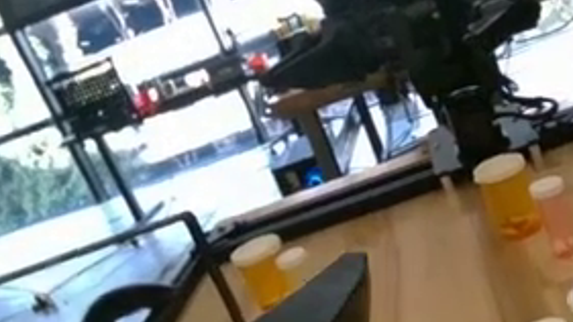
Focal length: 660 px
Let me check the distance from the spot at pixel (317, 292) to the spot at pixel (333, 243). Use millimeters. About 652 mm, straight-line.
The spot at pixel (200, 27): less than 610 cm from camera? yes
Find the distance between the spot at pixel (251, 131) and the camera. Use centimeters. Close to 392.1 cm.
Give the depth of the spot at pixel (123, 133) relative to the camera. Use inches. Roughly 159.4 in from the viewpoint.
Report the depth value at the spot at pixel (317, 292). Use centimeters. Approximately 8.9 cm.
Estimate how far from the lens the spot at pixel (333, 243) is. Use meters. Its depth is about 0.735 m.
